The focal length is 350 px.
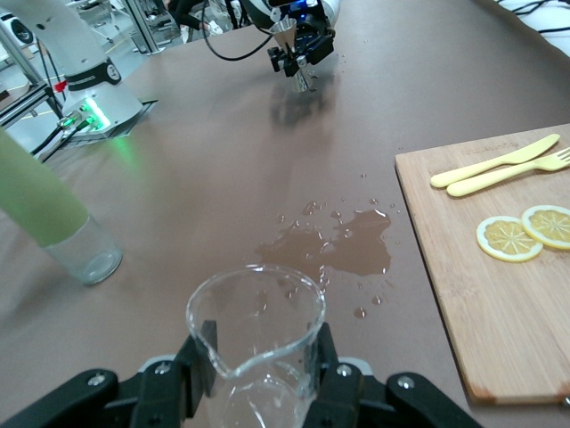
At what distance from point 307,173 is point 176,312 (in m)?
0.281

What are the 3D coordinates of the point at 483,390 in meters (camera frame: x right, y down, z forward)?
(0.148, 0.132, 0.258)

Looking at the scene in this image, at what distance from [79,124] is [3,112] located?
0.961m

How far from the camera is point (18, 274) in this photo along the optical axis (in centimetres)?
54.5

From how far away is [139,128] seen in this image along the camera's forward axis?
874 mm

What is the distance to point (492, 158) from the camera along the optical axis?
17.12 inches

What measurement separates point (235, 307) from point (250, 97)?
2.367 feet

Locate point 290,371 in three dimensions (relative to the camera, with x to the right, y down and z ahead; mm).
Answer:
(2, 69, 152)

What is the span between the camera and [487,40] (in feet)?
2.408

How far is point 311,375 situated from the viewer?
5.84 inches

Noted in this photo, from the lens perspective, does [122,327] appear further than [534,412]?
Yes

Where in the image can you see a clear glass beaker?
[254,332]

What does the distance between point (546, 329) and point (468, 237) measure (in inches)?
4.33

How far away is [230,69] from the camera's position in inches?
40.76

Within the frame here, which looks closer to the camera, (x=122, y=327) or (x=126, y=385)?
(x=126, y=385)

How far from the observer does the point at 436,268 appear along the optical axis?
34.4 cm

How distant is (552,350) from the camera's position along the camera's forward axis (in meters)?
0.266

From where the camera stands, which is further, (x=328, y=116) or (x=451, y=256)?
(x=328, y=116)
